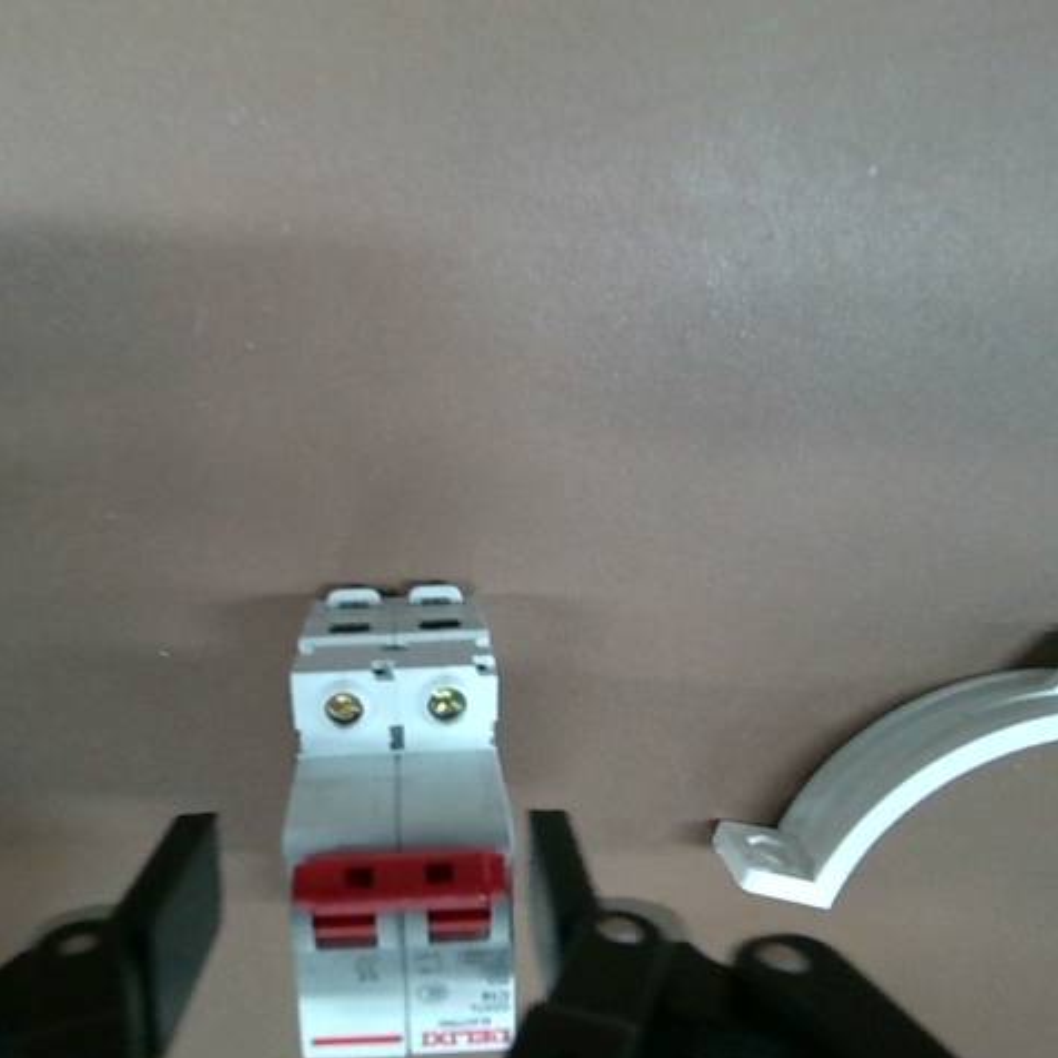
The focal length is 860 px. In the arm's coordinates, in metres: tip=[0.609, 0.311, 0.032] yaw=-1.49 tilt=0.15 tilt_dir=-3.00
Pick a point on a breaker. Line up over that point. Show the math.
Breaker: pixel (396, 890)
Where the gripper would land: (370, 850)
Gap right in the image ≈ 0.006 m
Gap up in the image ≈ 0.017 m (as if seen from straight overhead; perspective puts the point's pixel below the landing spot)
Image right, in the arm's axes = (cos(yaw), sin(yaw)) = (cos(-1.49), sin(-1.49)) = (0.081, -0.997)
Image up, in the arm's axes = (-sin(yaw), cos(yaw)) = (0.997, 0.081)
Move = gap right × image right + gap up × image up = 0.006 × (0.081, -0.997) + 0.017 × (0.997, 0.081) = (0.017, -0.005) m
Goal = tip + move = (0.609, 0.311) + (0.017, -0.005) = (0.626, 0.306) m
Length of the move = √(0.017² + (-0.005)²) = 0.018 m
Already lined up (within 0.02 m)? 0.018 < 0.02, so yes
